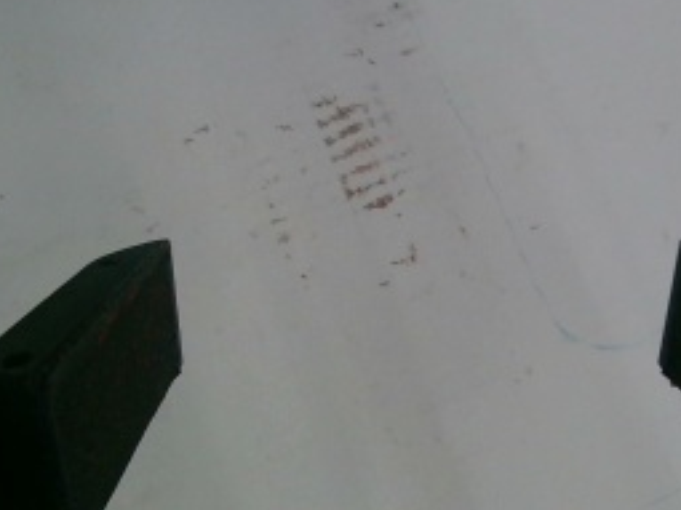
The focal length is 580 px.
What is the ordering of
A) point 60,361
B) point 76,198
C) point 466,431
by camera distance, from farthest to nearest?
1. point 76,198
2. point 466,431
3. point 60,361

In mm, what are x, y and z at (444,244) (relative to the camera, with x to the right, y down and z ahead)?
(56, -6, 308)

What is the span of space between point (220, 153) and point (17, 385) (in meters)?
0.265

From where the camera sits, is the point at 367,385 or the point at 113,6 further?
the point at 113,6

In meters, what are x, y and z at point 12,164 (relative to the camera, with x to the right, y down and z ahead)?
(-0.174, -0.048, 0.312)

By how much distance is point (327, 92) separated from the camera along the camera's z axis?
0.326 metres

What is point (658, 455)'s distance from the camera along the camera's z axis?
286 millimetres

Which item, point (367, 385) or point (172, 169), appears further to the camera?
point (172, 169)

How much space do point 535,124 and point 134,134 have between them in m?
0.224

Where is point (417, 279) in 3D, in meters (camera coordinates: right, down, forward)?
(0.041, 0.012, 0.303)

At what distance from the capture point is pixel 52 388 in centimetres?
6.4

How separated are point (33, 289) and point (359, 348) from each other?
16.5cm

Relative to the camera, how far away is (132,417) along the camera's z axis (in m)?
0.082

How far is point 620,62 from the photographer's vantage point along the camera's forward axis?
1.109 feet

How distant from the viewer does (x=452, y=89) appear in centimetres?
33.0

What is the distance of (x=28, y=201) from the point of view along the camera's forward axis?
1.007ft

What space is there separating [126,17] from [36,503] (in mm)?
327

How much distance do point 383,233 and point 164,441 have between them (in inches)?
5.83

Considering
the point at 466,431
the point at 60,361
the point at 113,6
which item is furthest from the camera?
the point at 113,6

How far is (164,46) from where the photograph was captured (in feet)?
1.084

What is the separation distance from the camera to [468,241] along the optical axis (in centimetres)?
30.9

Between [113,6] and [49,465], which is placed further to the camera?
[113,6]

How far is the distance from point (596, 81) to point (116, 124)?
0.277 meters
